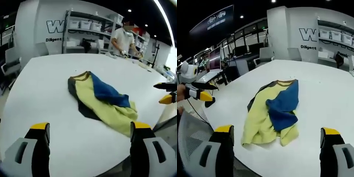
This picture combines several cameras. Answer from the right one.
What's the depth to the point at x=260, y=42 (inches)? I'd estimate 118.8 in.
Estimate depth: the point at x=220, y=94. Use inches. Close to 20.8 in.
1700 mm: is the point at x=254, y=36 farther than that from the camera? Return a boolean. true
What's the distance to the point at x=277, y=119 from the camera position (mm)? About 264 mm from the camera.
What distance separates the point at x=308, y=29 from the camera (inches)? That's 66.8 in.
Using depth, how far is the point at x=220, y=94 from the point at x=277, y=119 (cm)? It's about 47.5 cm.
